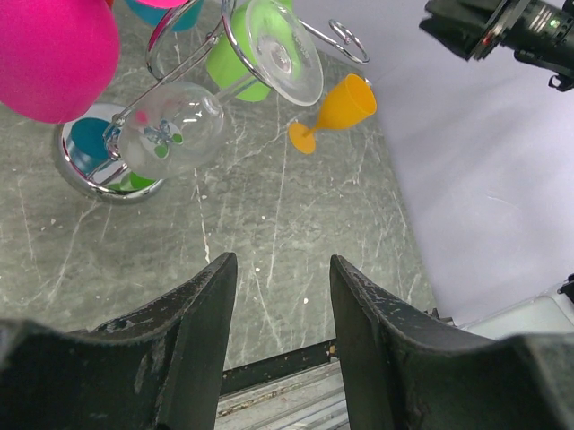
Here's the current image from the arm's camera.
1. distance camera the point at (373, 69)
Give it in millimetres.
Looks like 1028 millimetres.
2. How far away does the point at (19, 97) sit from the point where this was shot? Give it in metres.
Roughly 0.241 metres from the viewpoint.
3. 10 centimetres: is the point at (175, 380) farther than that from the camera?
no
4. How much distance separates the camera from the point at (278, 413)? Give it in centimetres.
About 49.5 centimetres from the camera.
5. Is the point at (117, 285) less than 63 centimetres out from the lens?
yes
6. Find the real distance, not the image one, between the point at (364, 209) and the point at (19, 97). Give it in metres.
Roughly 0.674 metres.
